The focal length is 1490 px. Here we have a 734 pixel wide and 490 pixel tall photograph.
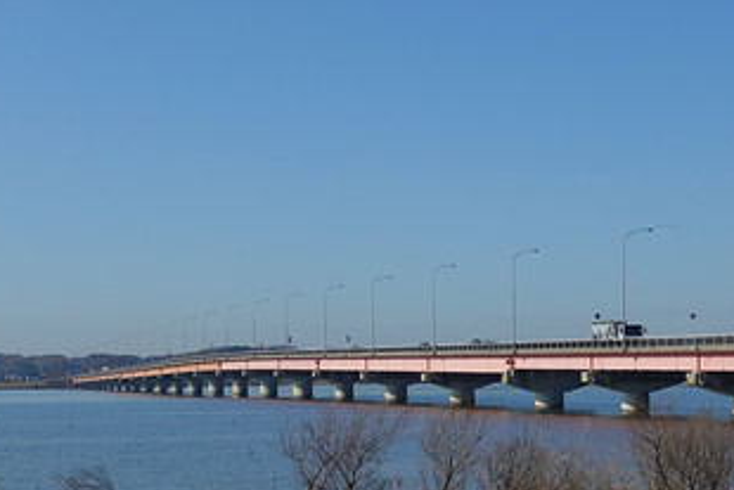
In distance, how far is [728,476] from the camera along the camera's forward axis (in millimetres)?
42725

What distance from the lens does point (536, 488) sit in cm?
4213

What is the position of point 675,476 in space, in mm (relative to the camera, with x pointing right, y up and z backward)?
(8985, -6755, -42924)

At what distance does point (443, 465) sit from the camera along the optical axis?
4535 centimetres

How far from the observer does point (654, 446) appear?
4314 centimetres

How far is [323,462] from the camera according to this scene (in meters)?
45.1

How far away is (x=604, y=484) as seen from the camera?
43.3 m

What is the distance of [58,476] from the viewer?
6303cm

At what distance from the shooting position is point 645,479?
4377 centimetres

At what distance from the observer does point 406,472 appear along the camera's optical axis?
61.3 m
